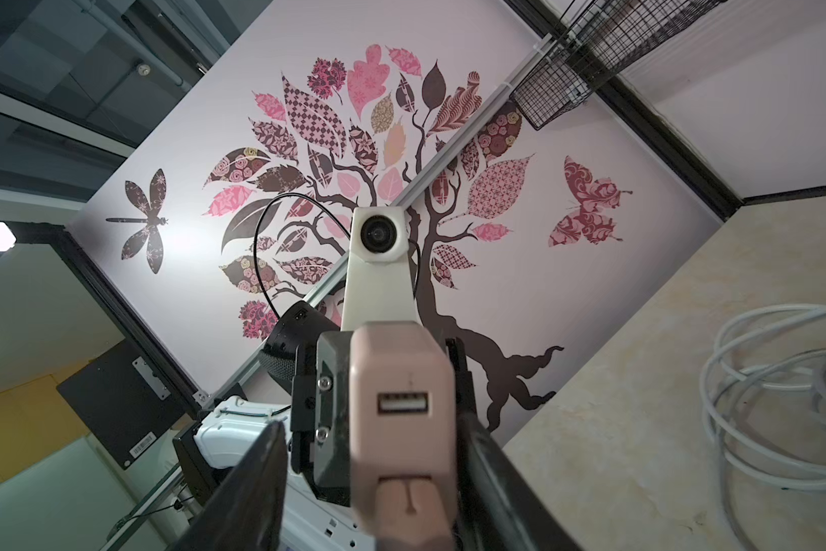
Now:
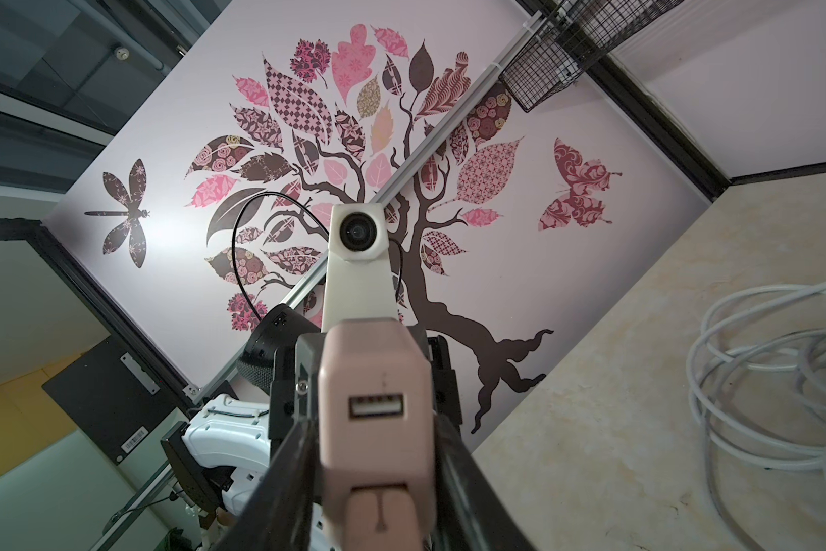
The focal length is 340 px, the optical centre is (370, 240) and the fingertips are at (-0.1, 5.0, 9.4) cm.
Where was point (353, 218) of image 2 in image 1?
[374, 220]
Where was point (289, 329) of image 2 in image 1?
[309, 325]
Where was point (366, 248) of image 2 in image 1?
[386, 250]
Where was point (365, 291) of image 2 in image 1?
[385, 294]
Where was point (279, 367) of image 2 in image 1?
[301, 363]
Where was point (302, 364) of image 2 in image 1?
[324, 362]
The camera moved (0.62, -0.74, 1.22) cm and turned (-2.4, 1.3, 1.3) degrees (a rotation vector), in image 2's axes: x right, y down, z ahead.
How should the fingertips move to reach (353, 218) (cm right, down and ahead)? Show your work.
Match in image 1: (374, 220)
Lens distortion: small, but non-square pixels can throw off triangulation
Estimated depth ≈ 19.7 cm
Right of the camera = (x - centre x) · depth / focal length = (353 - 370) · 19.7 / 340 = -1.0 cm
Down from the camera = (y - centre y) · depth / focal length = (218 - 240) · 19.7 / 340 = -1.3 cm
From the fingertips = (right, down, depth) - fingertips = (-1.0, -1.3, 19.7) - (-0.1, 5.0, 9.4) = (-0.9, -6.3, 10.3) cm
Between the fingers? no
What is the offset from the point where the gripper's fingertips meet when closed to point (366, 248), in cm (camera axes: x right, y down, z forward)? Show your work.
Match in image 1: (386, 250)
Lens distortion: small
Without the rotation = (386, 250) rotated by (2.4, -1.3, -1.3) degrees = (378, 235)
Shift in y = 235 - 248 = -13 px
Pixels from centre = 235 - 240 = -5 px
Depth = (focal length · move down - pixels from centre · move ahead) / shift = (340 · (-0.74) - (-5) · 1.22) / (-13) = (-251.6 - (-6.1)) / (-13) = -245.5 / (-13) = 18.9 cm
Right of the camera = (x - centre x) · depth / focal length = (366 - 370) · 18.9 / 340 = -0.2 cm
Down from the camera = (y - centre y) · depth / focal length = (248 - 240) · 18.9 / 340 = 0.4 cm
From the fingertips = (right, down, depth) - fingertips = (-0.2, 0.4, 18.9) - (-0.1, 5.0, 9.4) = (-0.1, -4.6, 9.5) cm
Between the fingers? no
